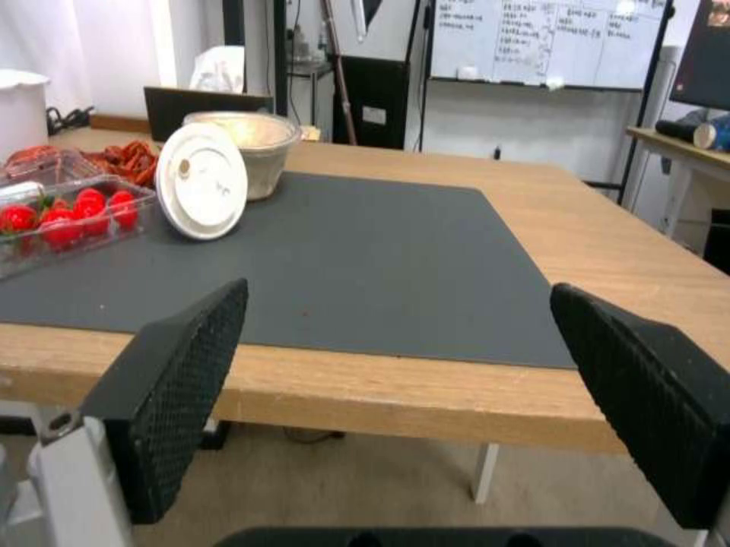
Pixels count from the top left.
### which is nearer, the point at (414, 513) or the point at (629, 300)
the point at (629, 300)

### Which of the point at (294, 352) and the point at (633, 58) is at the greater distance from the camera?
the point at (633, 58)

### Quick check: how far is the point at (414, 513) from the point at (641, 104)? No need to be exact.
277 cm

